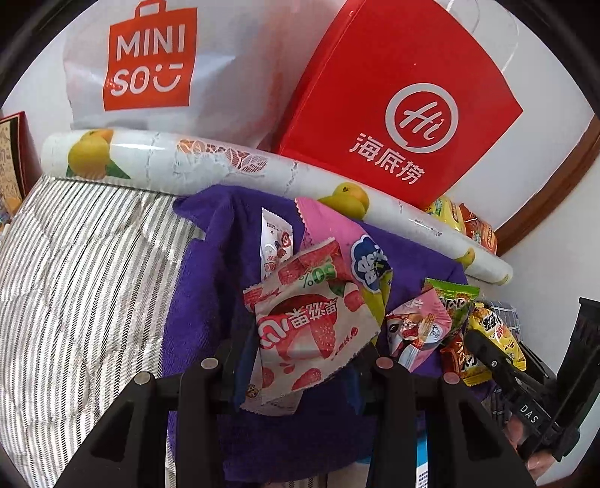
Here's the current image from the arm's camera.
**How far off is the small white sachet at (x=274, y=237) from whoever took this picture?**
14.3 cm

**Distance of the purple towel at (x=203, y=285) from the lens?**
13.1 cm

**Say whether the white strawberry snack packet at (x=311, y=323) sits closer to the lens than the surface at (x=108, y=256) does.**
yes

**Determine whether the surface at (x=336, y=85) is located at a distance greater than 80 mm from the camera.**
yes

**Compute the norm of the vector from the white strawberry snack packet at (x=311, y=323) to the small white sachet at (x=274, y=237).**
6.3 cm

